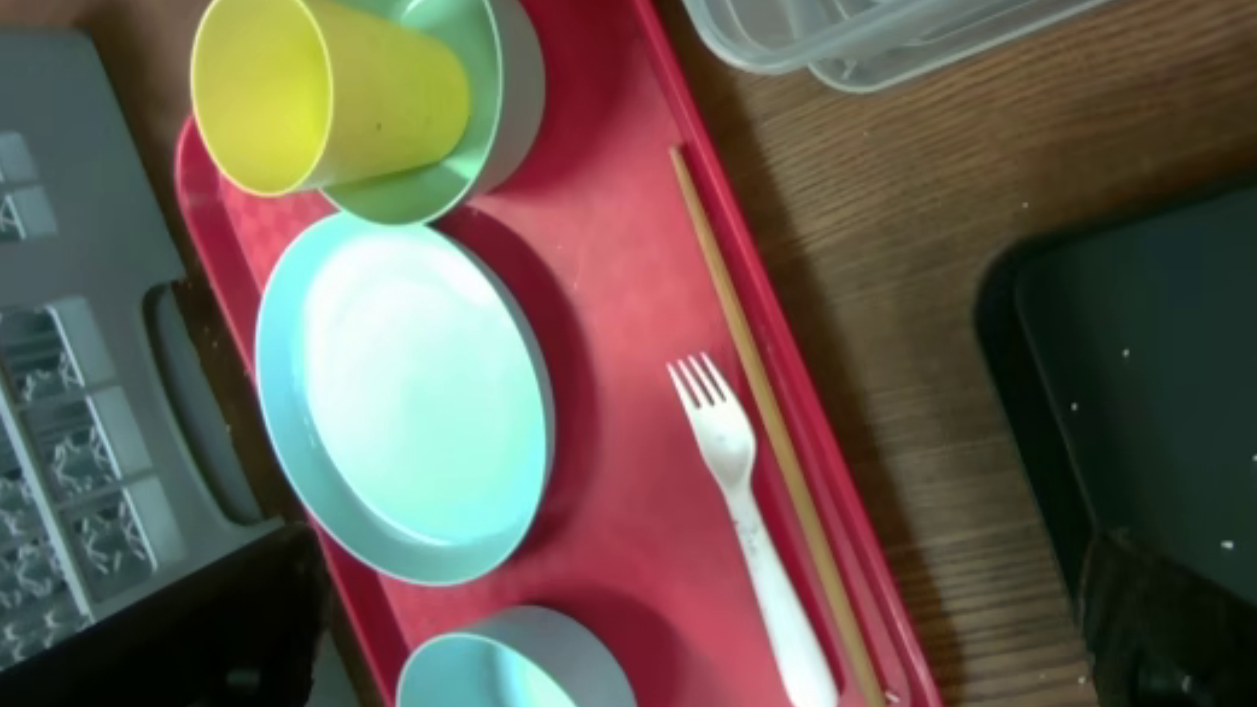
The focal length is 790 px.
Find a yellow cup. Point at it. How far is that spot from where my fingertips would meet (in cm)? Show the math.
Where the fingertips would meet: at (700, 565), depth: about 9.5 cm
Yellow cup: at (331, 90), depth: about 26.2 cm
Forward = object depth - fingertip depth = 26.2 - 9.5 = 16.7 cm
Right of the fingertips: about -12.5 cm
Down from the fingertips: about -9.8 cm
Distance = sqrt(forward^2 + right^2 + down^2) = sqrt(16.7^2 + (-12.5)^2 + (-9.8)^2) = 23.0 cm
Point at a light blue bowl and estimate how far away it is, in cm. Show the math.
Pixel: (481, 669)
Edge pixels: (408, 659), (614, 659)
Apparent size = 614 - 408 = 206 px
Actual size: about 9.5 cm
Depth = focal length * actual size / apparent size = 790 * 9.5 / 206 = 36.4 cm
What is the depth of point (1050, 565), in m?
0.276
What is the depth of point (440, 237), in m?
0.338
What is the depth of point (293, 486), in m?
0.408
